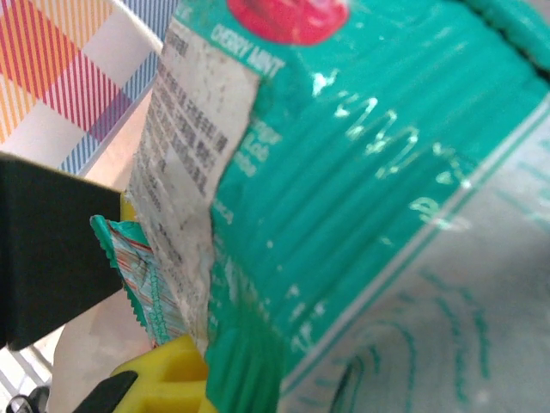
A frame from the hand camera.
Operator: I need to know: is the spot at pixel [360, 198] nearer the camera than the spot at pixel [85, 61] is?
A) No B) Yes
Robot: B) Yes
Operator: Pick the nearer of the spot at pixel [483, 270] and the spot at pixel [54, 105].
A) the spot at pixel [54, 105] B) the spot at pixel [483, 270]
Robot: B) the spot at pixel [483, 270]
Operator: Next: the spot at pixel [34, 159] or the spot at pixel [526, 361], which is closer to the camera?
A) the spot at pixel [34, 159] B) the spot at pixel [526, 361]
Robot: B) the spot at pixel [526, 361]
